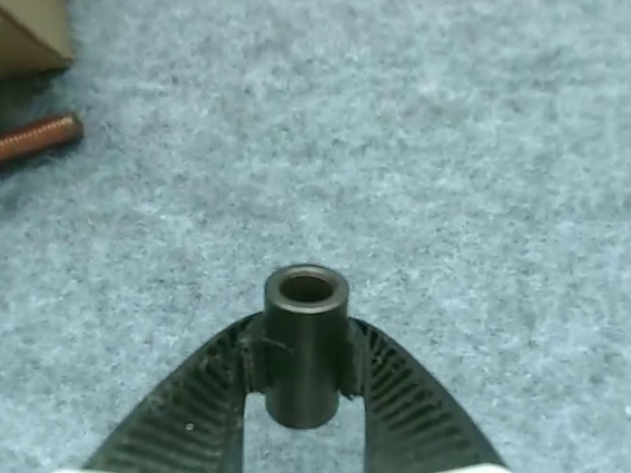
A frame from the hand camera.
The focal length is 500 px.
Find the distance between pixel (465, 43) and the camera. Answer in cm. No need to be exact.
16 cm, roughly.

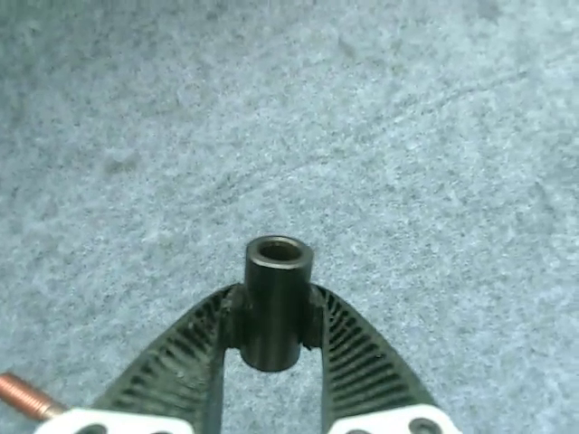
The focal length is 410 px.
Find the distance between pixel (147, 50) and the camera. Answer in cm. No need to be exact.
22 cm, roughly.

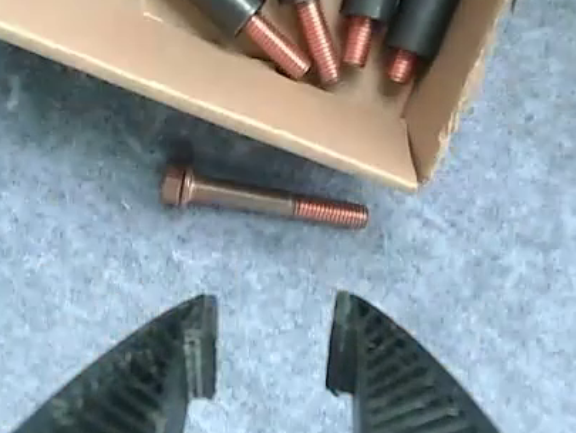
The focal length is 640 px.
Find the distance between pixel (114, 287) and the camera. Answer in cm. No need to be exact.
24 cm, roughly.

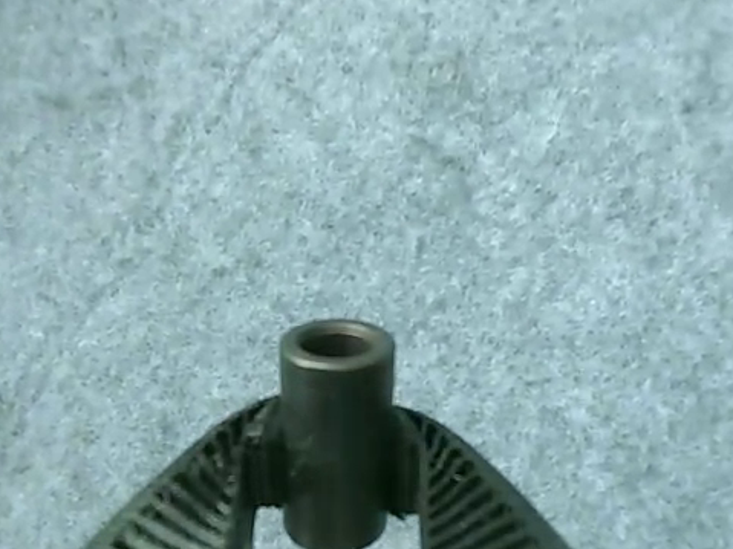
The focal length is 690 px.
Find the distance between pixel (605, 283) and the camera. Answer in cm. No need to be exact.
17 cm, roughly.

